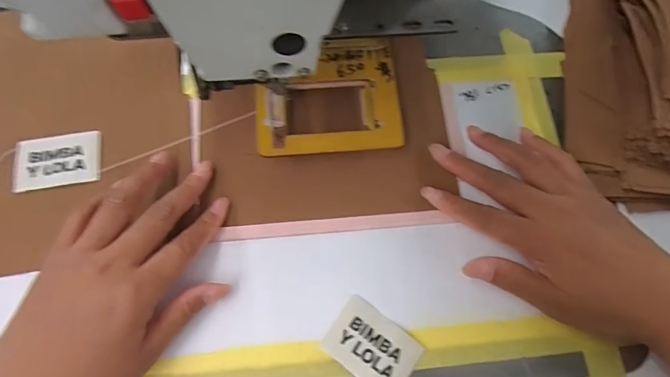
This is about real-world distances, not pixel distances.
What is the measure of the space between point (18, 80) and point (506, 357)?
453 millimetres

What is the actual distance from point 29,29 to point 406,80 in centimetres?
24.4

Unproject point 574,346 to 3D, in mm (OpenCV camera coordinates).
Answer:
(159, 104, 257)

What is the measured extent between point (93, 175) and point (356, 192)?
19.2 centimetres

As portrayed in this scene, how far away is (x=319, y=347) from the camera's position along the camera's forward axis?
25.2 centimetres

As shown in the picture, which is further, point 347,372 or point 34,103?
point 34,103

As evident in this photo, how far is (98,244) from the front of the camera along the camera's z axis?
0.230 m

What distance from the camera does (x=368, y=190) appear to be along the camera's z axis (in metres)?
0.291

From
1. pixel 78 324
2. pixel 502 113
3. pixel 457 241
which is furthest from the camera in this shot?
pixel 502 113

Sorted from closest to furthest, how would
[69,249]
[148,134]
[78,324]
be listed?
1. [78,324]
2. [69,249]
3. [148,134]

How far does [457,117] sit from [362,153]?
0.084 meters

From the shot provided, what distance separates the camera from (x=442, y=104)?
0.316 meters

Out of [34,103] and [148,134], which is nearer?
[34,103]

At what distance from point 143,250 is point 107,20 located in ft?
0.423

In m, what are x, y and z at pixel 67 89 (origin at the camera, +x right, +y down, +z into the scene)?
(-0.259, -0.096, 0.374)

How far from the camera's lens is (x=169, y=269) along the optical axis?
0.770ft

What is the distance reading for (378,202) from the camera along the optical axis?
11.38 inches

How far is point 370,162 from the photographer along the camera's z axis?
298 mm

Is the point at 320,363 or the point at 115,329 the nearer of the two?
the point at 115,329

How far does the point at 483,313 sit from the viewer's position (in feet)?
0.892

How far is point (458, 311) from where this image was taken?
0.273 m

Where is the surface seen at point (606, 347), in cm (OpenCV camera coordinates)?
(18.1, 10.6, 25.7)

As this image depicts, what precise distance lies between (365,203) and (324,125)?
69mm
